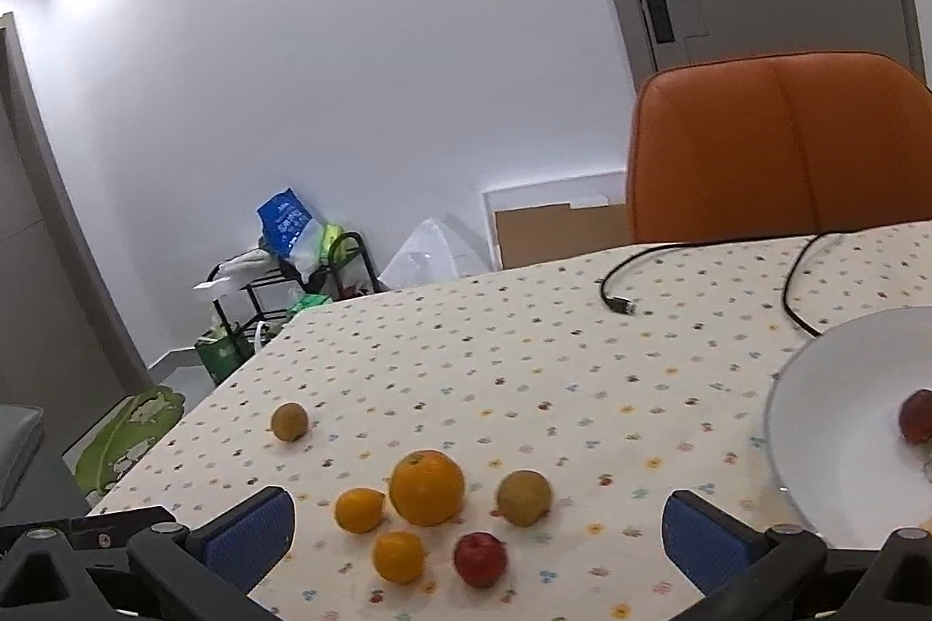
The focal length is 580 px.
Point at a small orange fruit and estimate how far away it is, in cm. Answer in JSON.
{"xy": [426, 484], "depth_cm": 27.6}
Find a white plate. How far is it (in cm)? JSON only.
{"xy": [840, 459], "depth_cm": 22.8}
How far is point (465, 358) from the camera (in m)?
0.434
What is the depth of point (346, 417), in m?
0.407
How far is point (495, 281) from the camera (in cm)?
54.5
